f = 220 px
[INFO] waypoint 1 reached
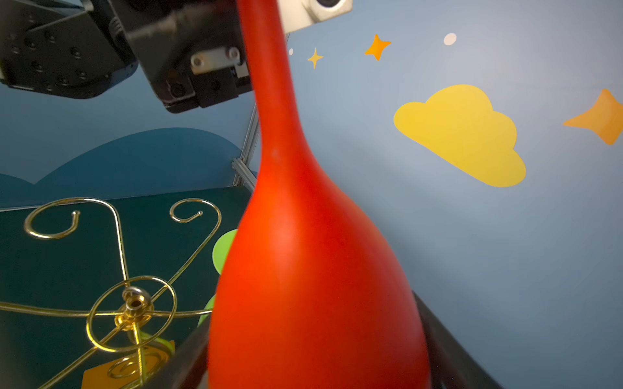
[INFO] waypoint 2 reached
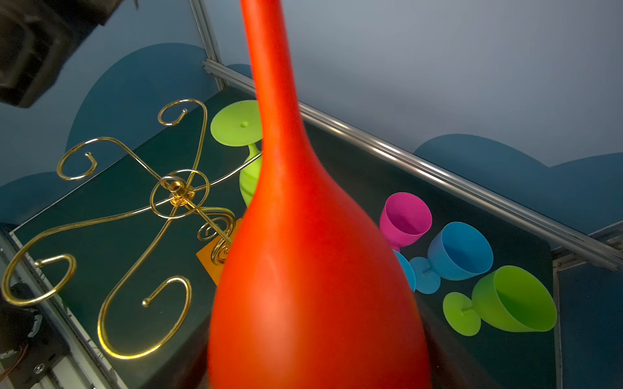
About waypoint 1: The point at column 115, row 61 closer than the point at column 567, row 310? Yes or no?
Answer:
Yes.
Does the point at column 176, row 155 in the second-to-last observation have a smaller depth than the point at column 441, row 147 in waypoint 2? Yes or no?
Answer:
No.
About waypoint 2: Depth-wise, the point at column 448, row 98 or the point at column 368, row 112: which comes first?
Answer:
The point at column 448, row 98.
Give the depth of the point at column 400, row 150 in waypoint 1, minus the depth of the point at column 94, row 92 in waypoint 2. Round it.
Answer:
-3in.
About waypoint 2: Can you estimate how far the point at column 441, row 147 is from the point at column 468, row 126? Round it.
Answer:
3in.
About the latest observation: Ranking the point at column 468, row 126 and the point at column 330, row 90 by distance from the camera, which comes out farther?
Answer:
The point at column 330, row 90.
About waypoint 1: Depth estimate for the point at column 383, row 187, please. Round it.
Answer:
21in.
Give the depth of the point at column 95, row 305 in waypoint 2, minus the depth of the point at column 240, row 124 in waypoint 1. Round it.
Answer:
-15in.
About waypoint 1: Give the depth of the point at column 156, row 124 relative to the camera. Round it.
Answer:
26in.
